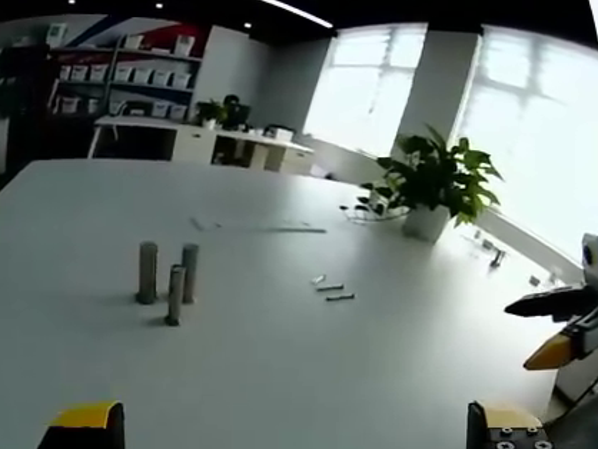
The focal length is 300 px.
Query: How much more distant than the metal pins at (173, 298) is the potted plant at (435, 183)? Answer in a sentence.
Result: The extra depth of the potted plant at (435, 183) over the metal pins at (173, 298) is 58.2 cm.
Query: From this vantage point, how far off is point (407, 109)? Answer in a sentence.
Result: The distance from the camera to point (407, 109) is 292.2 cm.
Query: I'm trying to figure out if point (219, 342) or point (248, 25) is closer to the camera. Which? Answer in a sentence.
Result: Of point (219, 342) and point (248, 25), the shallower in depth is point (219, 342).
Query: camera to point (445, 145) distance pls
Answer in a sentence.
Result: Measured from the camera, point (445, 145) is 86.5 cm away.
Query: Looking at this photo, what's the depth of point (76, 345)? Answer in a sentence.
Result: The distance from the camera to point (76, 345) is 20.1 cm.
